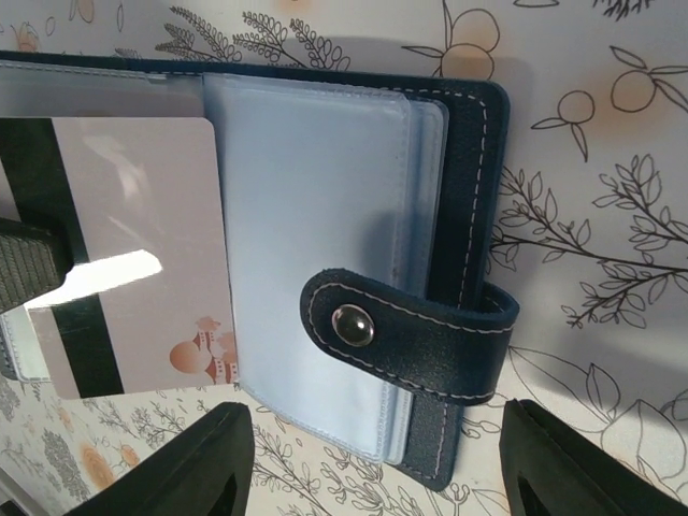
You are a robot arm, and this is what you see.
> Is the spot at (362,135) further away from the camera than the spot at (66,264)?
no
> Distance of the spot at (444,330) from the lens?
around 8.7 cm
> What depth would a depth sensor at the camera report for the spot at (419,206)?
around 9.2 cm
